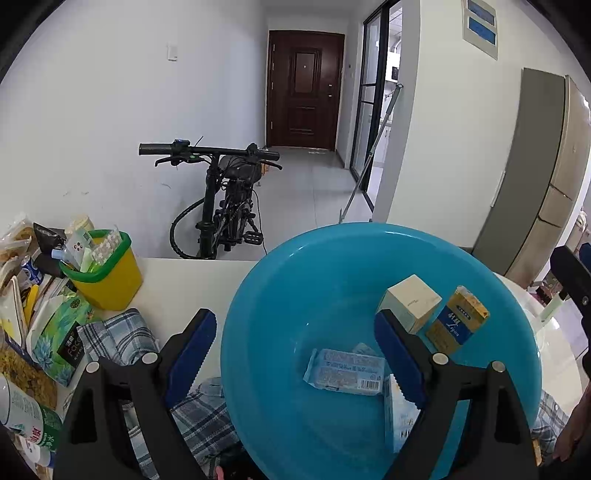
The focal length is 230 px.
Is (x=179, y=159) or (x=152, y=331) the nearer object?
(x=152, y=331)

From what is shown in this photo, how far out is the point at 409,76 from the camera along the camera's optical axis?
931 mm

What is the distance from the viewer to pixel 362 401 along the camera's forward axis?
194 millimetres

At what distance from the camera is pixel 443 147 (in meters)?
1.104

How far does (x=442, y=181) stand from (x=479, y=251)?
77.8 centimetres

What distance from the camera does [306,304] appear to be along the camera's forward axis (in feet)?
0.865

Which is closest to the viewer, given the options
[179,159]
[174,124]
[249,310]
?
[249,310]

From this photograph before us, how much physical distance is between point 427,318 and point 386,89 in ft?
7.595

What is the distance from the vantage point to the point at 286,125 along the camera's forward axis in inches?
136.59

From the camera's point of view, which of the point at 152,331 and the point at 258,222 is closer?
the point at 152,331

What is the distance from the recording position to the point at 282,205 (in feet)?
6.795

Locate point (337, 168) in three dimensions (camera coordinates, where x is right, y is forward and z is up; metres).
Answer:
(0.583, 2.990, 1.121)

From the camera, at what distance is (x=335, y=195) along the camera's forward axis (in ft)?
7.575

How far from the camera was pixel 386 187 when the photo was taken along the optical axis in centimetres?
147.9

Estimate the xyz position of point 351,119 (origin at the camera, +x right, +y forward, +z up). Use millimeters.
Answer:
(762, 2630, 1742)

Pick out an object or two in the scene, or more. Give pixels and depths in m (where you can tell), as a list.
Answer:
- pale blue wrapped packet [345, 371]: 0.203 m
- green-labelled bottle [28, 415]
- large blue plastic basin [332, 266]: 0.281 m
- white bench [192, 280]: 0.327 m
- blue plaid cloth [118, 336]: 0.193 m
- folding bicycle [225, 199]

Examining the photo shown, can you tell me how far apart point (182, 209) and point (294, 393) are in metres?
1.191

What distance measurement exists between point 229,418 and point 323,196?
2.237 m
